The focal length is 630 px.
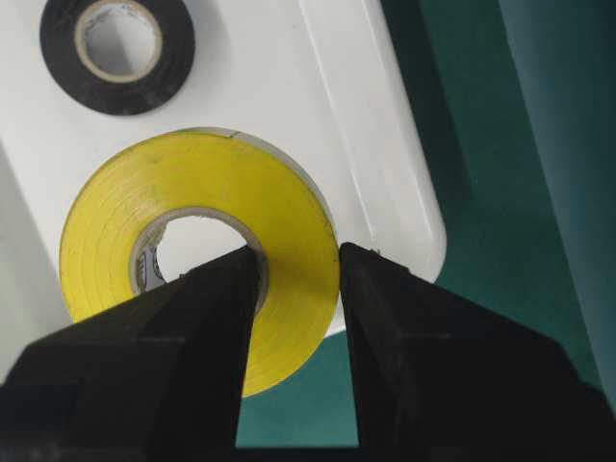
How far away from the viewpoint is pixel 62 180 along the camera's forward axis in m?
0.297

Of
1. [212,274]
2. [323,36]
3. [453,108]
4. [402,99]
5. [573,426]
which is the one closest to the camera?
[573,426]

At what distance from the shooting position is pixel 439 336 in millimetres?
89

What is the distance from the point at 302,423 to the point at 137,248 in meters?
0.214

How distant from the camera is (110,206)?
149 mm

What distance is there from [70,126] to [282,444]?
0.197 meters

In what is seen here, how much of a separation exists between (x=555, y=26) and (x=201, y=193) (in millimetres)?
254

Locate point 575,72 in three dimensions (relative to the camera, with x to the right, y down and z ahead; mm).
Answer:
(143, -88, 329)

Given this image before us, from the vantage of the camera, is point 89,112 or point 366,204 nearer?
point 89,112

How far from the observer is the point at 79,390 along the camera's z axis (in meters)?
0.078

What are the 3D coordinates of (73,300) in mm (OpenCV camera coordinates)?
(-58, 15, 156)

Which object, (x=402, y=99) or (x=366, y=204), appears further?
(x=366, y=204)

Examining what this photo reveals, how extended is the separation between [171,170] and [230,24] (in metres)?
0.180

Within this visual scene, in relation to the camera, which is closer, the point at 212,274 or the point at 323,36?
the point at 212,274

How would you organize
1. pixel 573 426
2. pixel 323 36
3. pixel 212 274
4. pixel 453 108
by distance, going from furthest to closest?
pixel 453 108
pixel 323 36
pixel 212 274
pixel 573 426

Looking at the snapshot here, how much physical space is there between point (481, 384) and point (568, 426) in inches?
0.45

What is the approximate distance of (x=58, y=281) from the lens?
30.3 cm

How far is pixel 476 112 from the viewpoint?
33.5cm

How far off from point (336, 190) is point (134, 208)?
0.187 m

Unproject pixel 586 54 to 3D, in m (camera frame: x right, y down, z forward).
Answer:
(0.149, -0.098, 0.329)

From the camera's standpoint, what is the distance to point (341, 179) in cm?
32.6

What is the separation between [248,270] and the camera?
5.59 inches

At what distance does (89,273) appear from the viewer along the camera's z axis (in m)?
0.154
